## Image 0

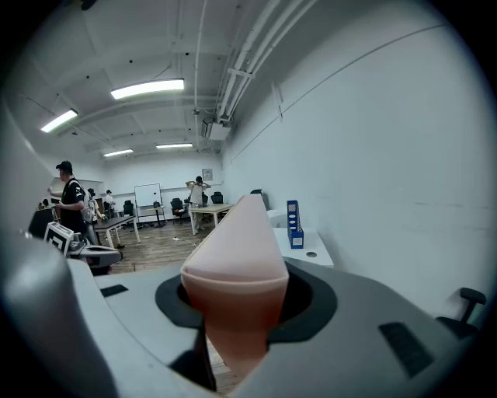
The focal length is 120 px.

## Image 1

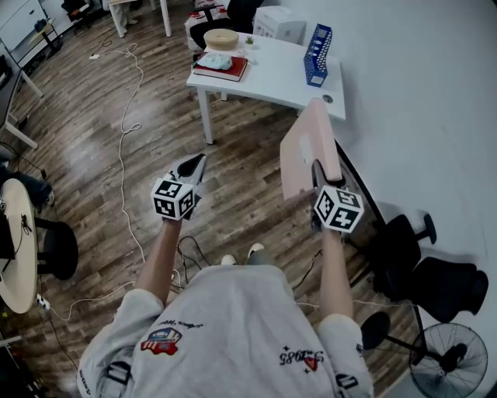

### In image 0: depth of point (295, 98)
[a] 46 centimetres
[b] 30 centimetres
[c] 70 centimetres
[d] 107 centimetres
d

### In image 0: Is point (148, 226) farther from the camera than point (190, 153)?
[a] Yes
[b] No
b

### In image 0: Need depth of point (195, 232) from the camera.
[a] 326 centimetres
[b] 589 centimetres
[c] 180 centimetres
a

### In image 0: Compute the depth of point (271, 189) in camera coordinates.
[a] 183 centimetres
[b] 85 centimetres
a

